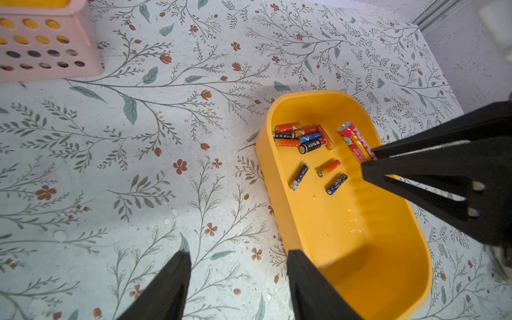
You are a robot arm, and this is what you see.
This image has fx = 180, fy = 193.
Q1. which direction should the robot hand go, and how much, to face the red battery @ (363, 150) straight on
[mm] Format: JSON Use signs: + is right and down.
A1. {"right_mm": 105, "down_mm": -23}

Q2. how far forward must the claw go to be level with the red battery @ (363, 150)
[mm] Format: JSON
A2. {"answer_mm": 81}

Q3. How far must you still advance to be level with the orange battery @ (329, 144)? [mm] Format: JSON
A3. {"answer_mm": 201}

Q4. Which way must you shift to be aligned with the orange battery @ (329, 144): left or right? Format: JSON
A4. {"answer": "right"}

